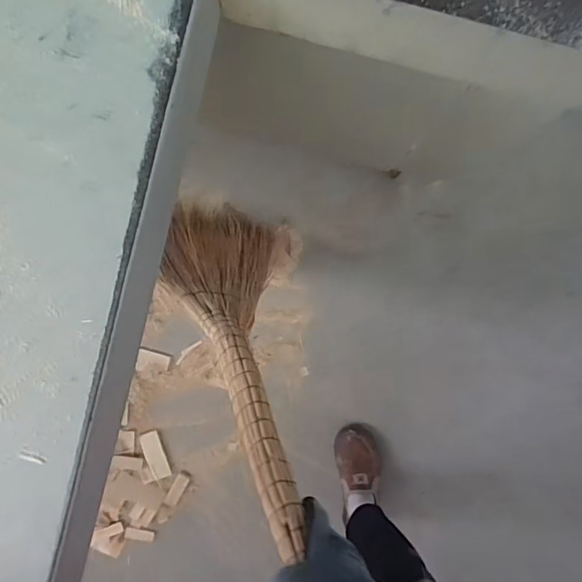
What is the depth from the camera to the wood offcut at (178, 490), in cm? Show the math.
Edges: (185, 473), (168, 506)
Real size across the view: about 8.0 cm
Apparent size = sqrt((185 - 168)^2 + (506 - 473)^2) = 37 px
Focal length: about 500 px
Distance = focal length * real size / apparent size = 500 * 8.0 / 37 = 108.1 cm
